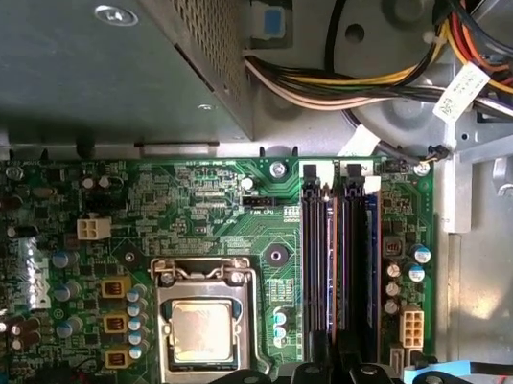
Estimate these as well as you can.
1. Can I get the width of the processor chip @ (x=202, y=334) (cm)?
I'd put it at 3 cm.
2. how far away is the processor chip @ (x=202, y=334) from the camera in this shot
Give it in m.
About 0.19 m from the camera.
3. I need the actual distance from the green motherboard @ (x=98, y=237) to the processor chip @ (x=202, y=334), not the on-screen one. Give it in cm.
approx 7 cm
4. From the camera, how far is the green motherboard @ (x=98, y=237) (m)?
Close to 0.18 m.
